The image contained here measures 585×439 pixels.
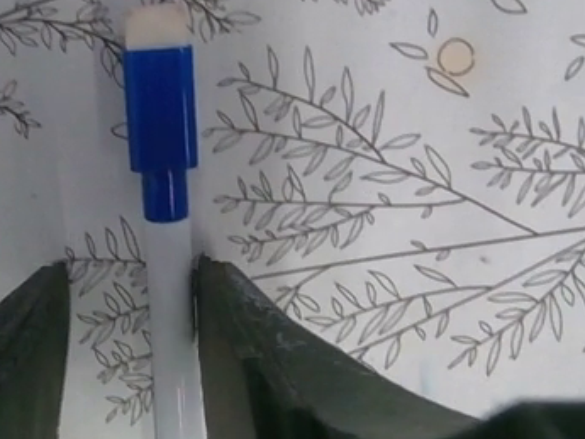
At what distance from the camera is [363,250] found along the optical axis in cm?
16.0

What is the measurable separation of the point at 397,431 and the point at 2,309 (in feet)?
0.202

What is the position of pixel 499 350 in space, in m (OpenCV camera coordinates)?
(0.044, 0.028, 0.174)

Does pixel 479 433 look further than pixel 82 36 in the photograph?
No

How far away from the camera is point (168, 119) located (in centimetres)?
13.1

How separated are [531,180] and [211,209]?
0.067m

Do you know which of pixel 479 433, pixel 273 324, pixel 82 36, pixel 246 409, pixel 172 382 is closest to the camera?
pixel 479 433

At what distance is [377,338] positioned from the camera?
0.547 ft

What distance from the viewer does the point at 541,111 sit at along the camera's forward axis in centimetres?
16.0

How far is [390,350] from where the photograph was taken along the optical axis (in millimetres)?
168

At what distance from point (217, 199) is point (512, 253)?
65 millimetres

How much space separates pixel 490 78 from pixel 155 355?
0.292 feet

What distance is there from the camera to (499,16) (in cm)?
15.3

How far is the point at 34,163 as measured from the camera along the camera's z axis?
13.9 cm

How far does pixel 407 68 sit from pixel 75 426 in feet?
0.339

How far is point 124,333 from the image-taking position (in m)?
0.153

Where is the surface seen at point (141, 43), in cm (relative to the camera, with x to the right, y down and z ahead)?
(-2.9, -3.4, 13.5)

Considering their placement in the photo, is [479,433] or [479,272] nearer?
[479,433]

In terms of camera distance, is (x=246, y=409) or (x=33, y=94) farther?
(x=33, y=94)

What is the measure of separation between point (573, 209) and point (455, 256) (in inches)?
1.05

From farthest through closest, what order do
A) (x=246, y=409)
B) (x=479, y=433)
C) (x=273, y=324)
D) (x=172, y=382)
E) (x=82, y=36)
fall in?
(x=172, y=382)
(x=82, y=36)
(x=273, y=324)
(x=246, y=409)
(x=479, y=433)

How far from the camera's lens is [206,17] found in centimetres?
13.9

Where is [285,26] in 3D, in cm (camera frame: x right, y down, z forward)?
(-0.2, -3.8, 14.3)
